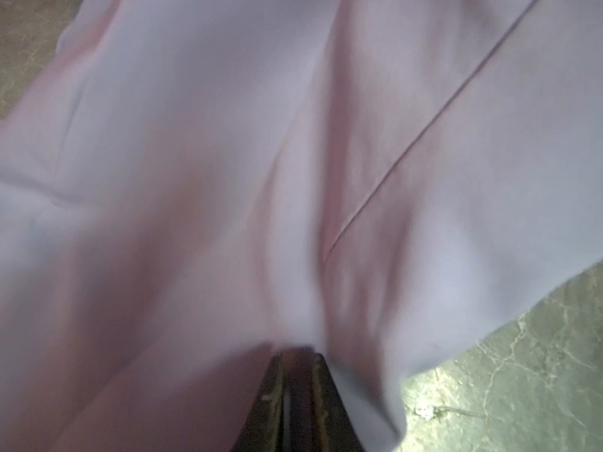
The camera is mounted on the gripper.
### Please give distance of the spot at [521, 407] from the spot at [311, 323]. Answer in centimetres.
9.5 centimetres.

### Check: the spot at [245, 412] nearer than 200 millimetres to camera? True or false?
True.

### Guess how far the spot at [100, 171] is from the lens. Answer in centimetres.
12.7 centimetres.

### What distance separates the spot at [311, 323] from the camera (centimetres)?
10.7 centimetres.

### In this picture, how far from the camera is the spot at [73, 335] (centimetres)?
10.8 centimetres.

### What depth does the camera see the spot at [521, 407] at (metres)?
0.109 metres.

